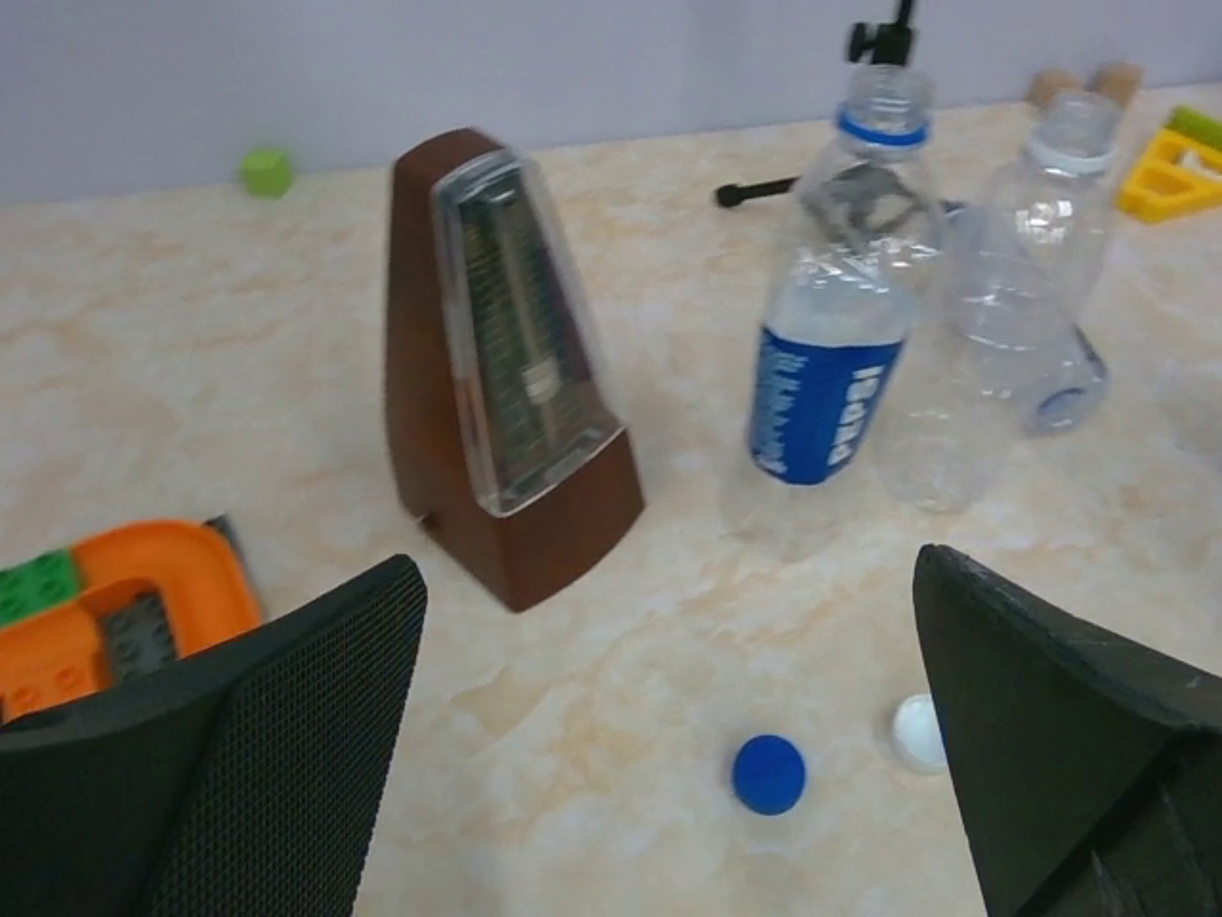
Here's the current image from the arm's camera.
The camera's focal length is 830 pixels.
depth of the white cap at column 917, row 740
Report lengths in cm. Close to 34.4 cm.
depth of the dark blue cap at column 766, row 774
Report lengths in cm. Close to 33.6 cm.
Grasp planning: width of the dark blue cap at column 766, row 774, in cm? roughly 3.0 cm
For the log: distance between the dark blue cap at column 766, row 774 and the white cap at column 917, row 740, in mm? Roughly 66 mm.
